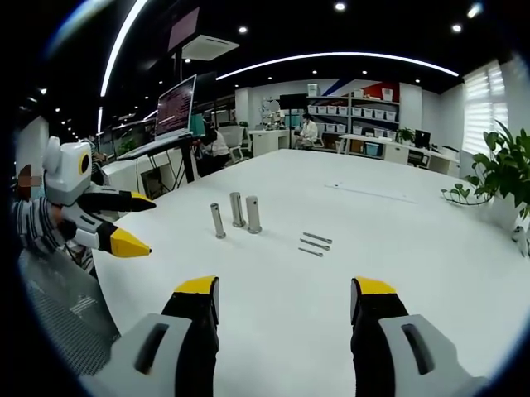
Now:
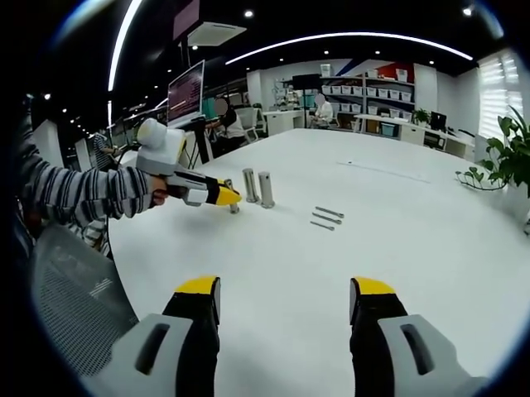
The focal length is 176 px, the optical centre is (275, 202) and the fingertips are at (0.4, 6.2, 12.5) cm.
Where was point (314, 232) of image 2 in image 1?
[303, 258]
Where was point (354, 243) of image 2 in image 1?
[344, 267]
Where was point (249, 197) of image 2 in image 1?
[236, 221]
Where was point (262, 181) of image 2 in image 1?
[250, 206]
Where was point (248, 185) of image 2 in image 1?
[234, 209]
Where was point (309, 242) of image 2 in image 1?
[298, 269]
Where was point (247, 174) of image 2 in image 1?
[234, 198]
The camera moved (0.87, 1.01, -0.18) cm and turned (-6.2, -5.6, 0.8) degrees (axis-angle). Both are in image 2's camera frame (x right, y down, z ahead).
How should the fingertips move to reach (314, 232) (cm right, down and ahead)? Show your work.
In image 1: (303, 258)
Lens distortion: small
Corrected for the turn = (303, 258) rotated by (6.2, 5.6, -0.8) degrees = (321, 238)
Disparity in x = 321 - 314 = 7 px, too small to triangulate
Depth by eye: about 25.2 cm
Right of the camera: about 5.8 cm
Down from the camera: about 4.4 cm
Offset = (right, down, depth) - fingertips = (5.8, 4.4, 25.2) - (0.4, 6.2, 12.5) = (5.4, -1.8, 12.7) cm
If I closed now, would that point be between the fingertips? no
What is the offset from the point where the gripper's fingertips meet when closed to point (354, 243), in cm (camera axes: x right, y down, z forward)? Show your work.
In image 1: (344, 267)
Lens distortion: small
Corrected for the turn = (344, 267) rotated by (6.2, 5.6, -0.8) degrees = (363, 247)
Disparity in x = 363 - 354 = 9 px, too small to triangulate
Depth by eye: about 22.2 cm
Right of the camera: about 11.0 cm
Down from the camera: about 5.7 cm
Offset = (right, down, depth) - fingertips = (11.0, 5.7, 22.2) - (0.4, 6.2, 12.5) = (10.6, -0.5, 9.7) cm
If I closed now, would that point be between the fingertips? no
